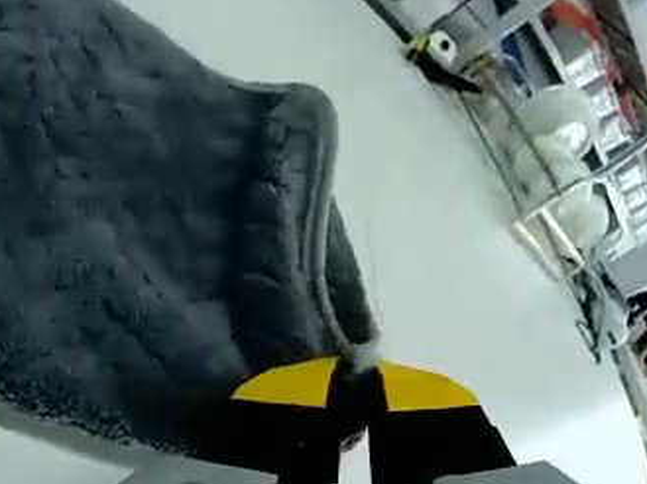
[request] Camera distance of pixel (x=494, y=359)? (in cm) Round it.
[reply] Around 30 cm
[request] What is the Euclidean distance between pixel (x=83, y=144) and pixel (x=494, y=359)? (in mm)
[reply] Around 303 mm
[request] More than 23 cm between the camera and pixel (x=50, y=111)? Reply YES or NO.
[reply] NO
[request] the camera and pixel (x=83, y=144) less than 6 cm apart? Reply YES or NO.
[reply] NO
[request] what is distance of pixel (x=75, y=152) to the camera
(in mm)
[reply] Around 105 mm
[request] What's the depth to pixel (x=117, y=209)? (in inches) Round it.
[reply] Around 4 in
